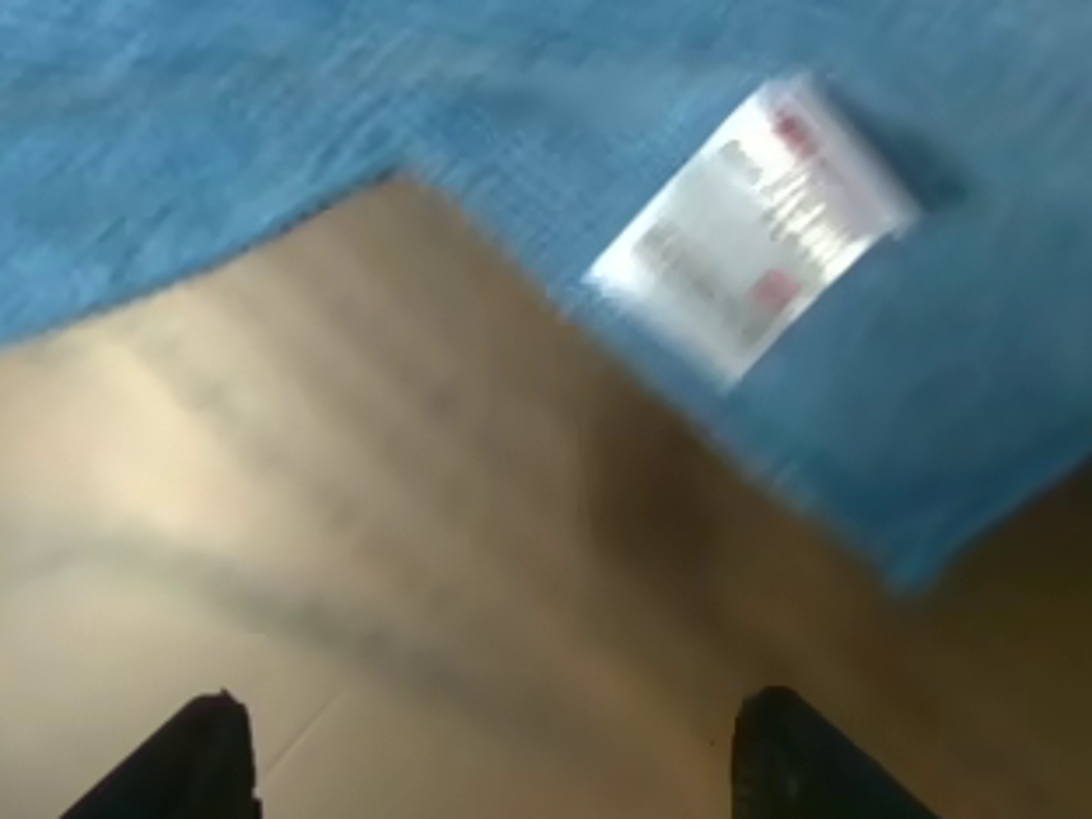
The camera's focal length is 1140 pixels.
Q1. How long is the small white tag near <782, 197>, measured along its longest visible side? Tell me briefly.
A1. Maybe 3.0 cm.

